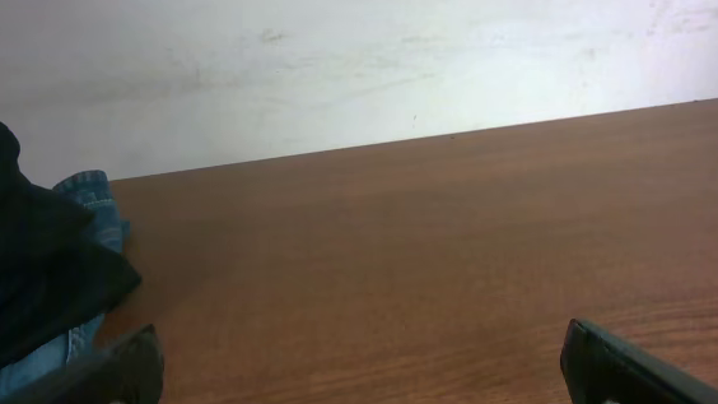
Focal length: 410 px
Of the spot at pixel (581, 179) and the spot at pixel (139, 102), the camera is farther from the spot at pixel (139, 102).
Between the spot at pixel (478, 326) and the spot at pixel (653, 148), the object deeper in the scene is the spot at pixel (653, 148).
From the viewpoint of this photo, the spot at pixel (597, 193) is 45.2 centimetres away.
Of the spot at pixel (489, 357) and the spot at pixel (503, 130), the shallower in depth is the spot at pixel (489, 357).
